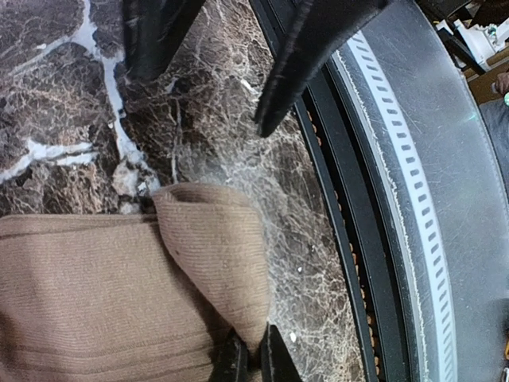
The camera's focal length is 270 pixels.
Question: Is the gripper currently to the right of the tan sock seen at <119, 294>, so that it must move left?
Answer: yes

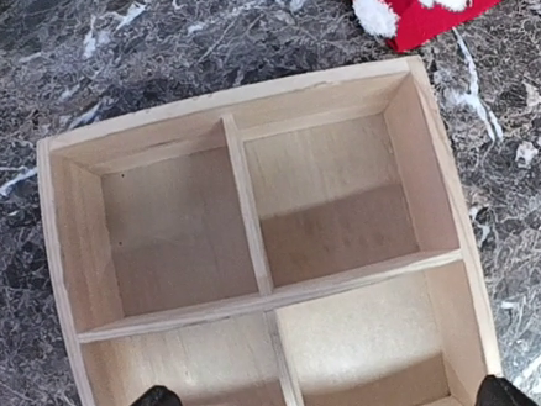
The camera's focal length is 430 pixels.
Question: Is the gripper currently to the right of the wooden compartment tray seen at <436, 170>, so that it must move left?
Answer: no

